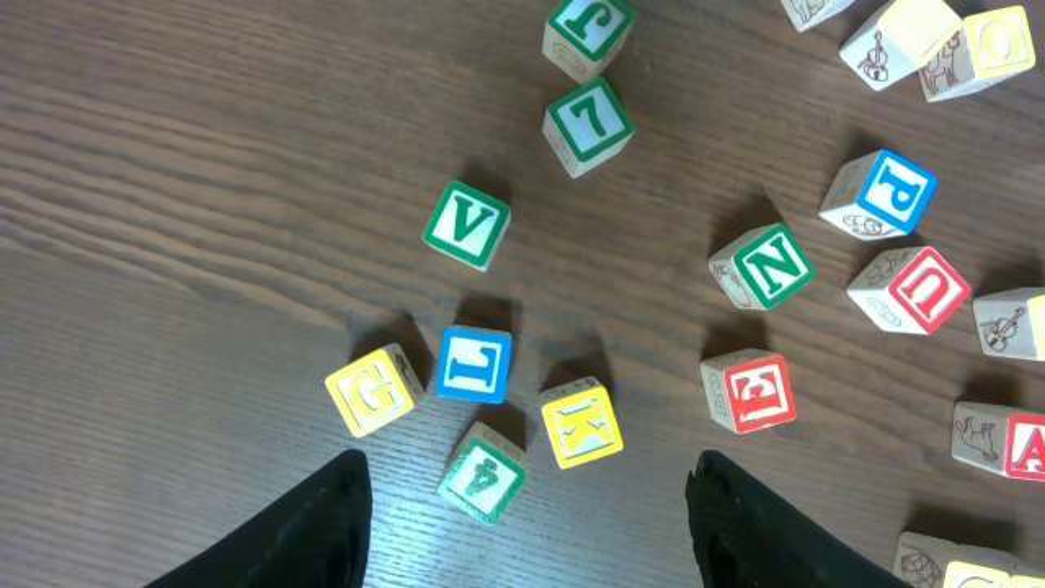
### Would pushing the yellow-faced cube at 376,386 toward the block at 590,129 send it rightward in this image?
Yes.

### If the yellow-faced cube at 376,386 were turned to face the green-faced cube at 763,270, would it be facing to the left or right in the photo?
Right.

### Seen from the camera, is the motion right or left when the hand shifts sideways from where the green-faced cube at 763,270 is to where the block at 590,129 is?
Left.

